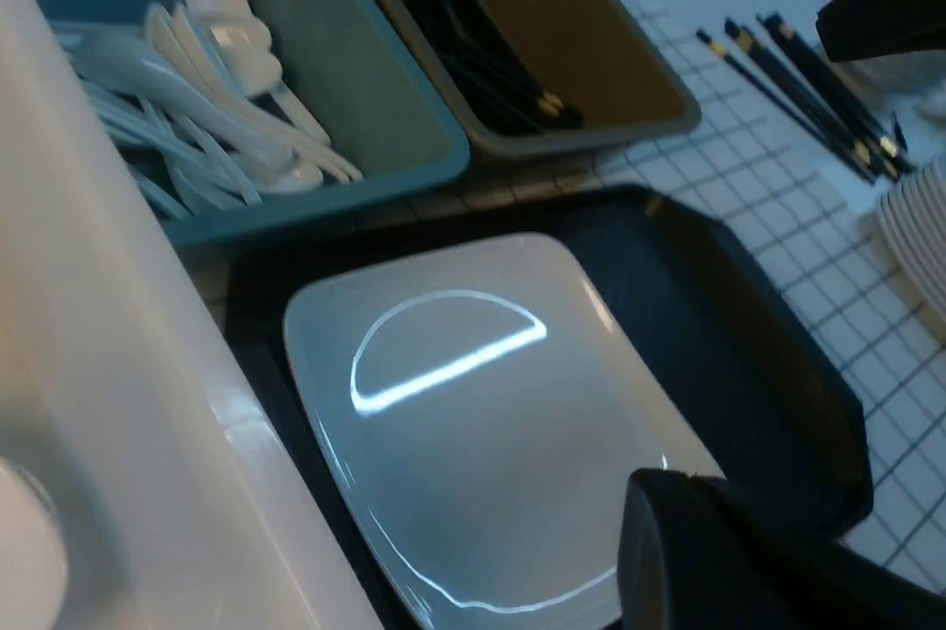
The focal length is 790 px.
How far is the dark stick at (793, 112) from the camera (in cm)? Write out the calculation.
Physical span: about 23.7 cm
Endpoints: (697, 33), (874, 179)
Span in the image = sqrt((874 - 697)^2 + (179 - 33)^2) = 229 px
Distance = focal length * physical span / span in the image = 790 * 23.7 / 229 = 81.8 cm
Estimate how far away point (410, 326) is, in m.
0.476
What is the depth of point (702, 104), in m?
0.774
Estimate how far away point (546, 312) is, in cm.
52.4
